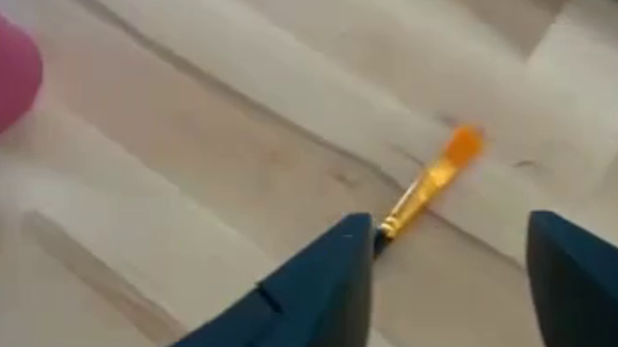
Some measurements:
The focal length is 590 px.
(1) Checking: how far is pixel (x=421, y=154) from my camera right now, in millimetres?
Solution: Approx. 255 millimetres.
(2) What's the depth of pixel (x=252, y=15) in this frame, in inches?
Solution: Approx. 11.4 inches.
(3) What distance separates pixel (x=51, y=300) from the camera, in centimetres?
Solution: Approx. 28.0 centimetres.
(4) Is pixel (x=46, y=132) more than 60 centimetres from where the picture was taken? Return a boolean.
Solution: False
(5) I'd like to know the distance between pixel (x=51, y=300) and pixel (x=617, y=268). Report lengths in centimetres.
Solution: Approx. 25.8 centimetres.
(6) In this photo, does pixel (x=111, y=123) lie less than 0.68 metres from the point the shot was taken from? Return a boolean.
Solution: True
